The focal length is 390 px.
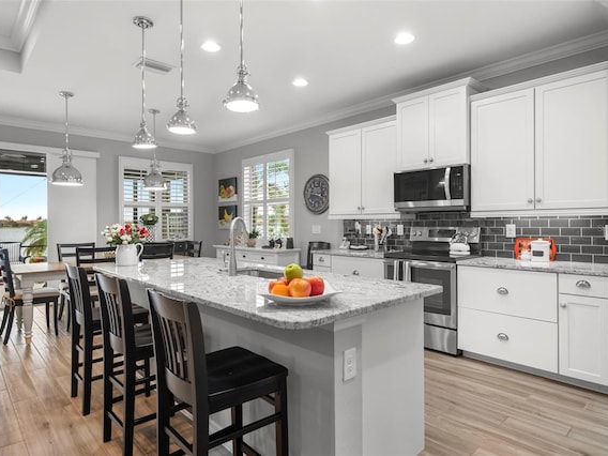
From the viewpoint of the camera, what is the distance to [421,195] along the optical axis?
3.90m

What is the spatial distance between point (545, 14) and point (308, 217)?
3551mm

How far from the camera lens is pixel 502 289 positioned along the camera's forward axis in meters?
3.21

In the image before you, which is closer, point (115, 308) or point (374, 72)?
point (115, 308)

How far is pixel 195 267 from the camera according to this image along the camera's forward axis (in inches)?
119

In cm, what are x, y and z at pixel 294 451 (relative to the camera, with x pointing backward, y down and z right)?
(-173, 99, -4)

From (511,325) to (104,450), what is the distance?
2985 mm

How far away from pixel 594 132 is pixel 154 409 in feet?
12.2

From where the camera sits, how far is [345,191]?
477 cm

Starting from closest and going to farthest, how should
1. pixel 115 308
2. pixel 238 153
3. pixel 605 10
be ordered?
pixel 115 308 < pixel 605 10 < pixel 238 153

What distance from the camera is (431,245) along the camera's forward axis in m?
4.21

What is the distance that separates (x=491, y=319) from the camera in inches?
130

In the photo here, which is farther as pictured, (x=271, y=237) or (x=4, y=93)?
(x=271, y=237)

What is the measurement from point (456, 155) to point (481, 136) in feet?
0.85

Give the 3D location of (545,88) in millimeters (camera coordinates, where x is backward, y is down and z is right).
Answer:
(-3212, -1130, 1950)

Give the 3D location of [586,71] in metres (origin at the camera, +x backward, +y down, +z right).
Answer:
(-3.00, -1.18, 2.12)

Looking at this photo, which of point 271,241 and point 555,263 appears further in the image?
point 271,241

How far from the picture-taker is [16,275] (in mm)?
3912

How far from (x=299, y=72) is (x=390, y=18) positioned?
47.4 inches

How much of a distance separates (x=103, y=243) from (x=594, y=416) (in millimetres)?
6386

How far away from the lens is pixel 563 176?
3.13 meters

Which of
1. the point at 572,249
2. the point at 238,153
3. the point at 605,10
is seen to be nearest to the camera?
the point at 605,10

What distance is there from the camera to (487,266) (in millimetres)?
3272
